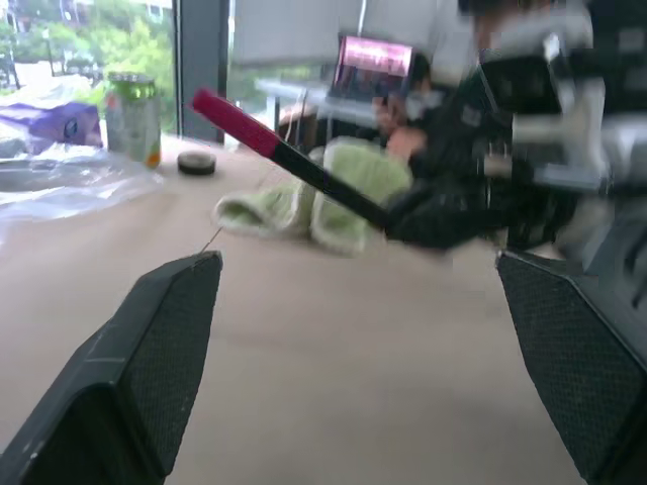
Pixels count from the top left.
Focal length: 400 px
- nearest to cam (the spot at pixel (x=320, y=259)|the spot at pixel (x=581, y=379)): the spot at pixel (x=581, y=379)
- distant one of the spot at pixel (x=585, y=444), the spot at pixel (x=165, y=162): the spot at pixel (x=165, y=162)
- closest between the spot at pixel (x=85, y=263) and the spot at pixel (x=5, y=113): the spot at pixel (x=85, y=263)
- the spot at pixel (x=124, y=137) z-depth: 466 mm
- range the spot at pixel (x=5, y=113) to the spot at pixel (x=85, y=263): 236 mm
